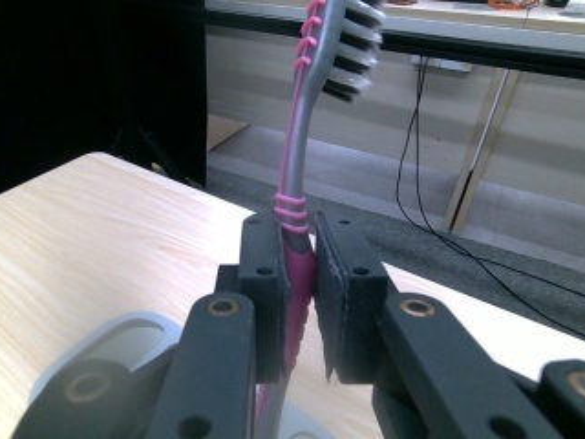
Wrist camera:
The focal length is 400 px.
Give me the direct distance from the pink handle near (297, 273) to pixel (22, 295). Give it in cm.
39.1
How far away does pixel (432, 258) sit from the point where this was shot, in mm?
1471
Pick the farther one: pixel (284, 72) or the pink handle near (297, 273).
pixel (284, 72)
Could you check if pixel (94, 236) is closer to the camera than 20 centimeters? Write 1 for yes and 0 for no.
0
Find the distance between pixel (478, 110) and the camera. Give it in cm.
124.4
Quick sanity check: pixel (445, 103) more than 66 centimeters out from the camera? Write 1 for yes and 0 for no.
1
